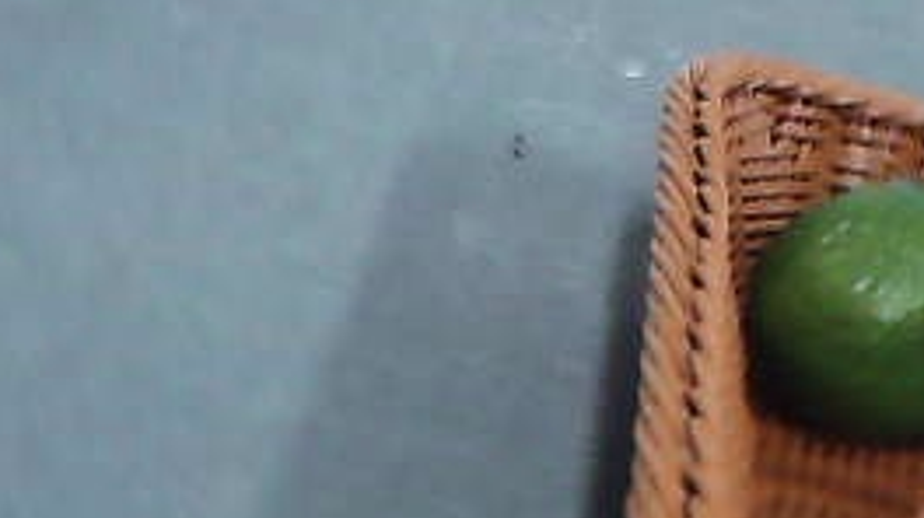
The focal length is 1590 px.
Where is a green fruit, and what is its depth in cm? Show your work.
Location: (908, 299)
Edges: (904, 183), (904, 439)
Span in pixels = 439 - 183 = 256 px
Actual span ≈ 5.7 cm
Depth = focal length * actual span / span in pixels = 1590 * 5.7 / 256 = 35.4 cm
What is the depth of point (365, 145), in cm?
43.7
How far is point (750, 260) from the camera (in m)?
0.396
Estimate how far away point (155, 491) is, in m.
0.302
